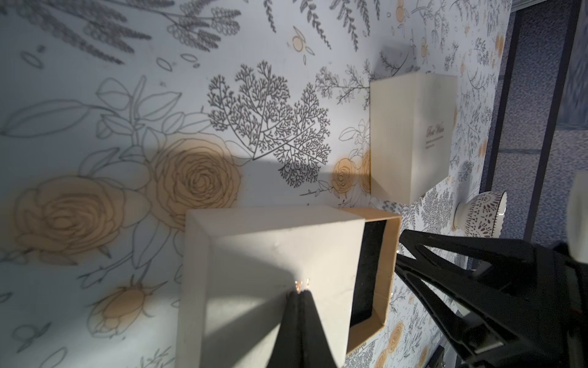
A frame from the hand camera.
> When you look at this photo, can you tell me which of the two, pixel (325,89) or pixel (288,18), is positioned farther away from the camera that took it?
Farther: pixel (325,89)
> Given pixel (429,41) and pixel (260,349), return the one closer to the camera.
That would be pixel (260,349).
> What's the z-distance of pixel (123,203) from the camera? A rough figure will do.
81 millimeters.
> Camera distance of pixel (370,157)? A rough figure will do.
182 millimeters from the camera.
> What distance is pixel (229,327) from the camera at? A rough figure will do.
It's about 78 millimeters away.
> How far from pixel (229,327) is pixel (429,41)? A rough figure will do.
Just about 299 millimeters.
